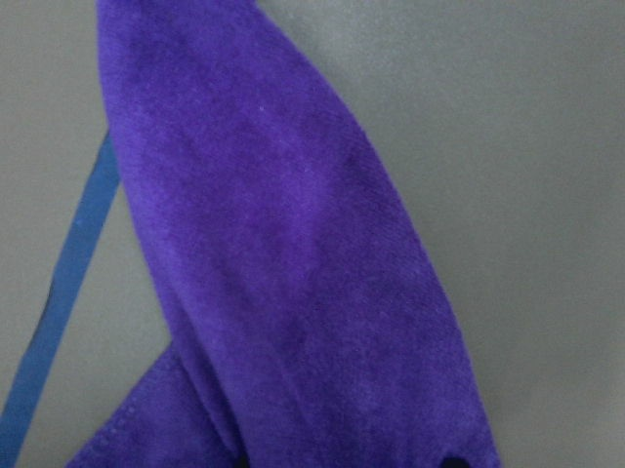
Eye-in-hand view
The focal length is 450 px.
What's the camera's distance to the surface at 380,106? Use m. 0.152 meters
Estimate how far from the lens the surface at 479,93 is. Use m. 0.153 meters
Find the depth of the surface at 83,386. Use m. 0.152 meters
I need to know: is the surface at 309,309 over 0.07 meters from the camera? yes
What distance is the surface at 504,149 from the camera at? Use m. 0.154 meters
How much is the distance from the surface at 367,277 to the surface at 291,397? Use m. 0.046 meters
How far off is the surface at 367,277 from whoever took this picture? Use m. 0.149 meters
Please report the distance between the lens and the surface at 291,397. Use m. 0.147 meters
